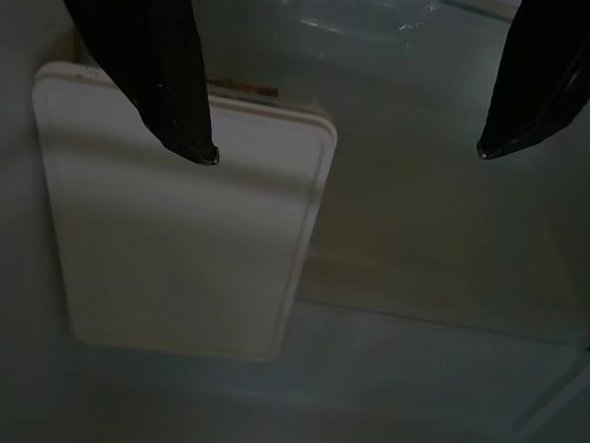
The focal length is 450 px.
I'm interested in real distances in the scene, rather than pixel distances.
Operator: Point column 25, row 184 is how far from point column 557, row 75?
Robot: Approx. 9.2 inches
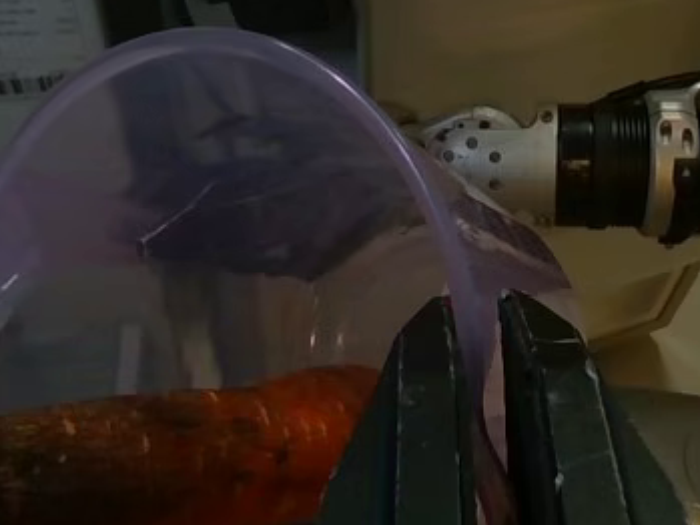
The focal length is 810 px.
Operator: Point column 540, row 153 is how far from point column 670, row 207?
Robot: Approx. 2.4 inches
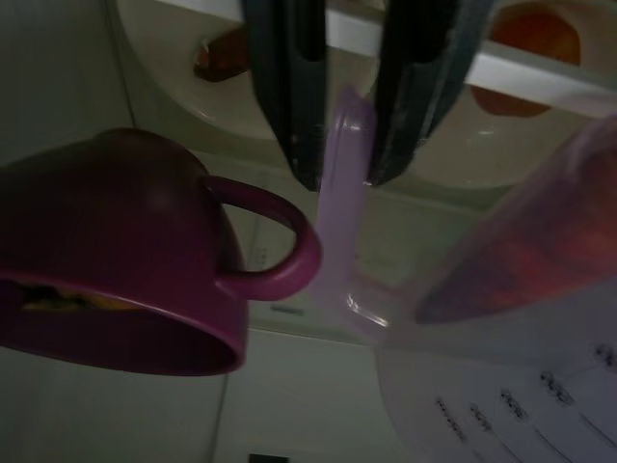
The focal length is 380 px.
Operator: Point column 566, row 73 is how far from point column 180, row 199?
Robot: Approx. 4.5 inches
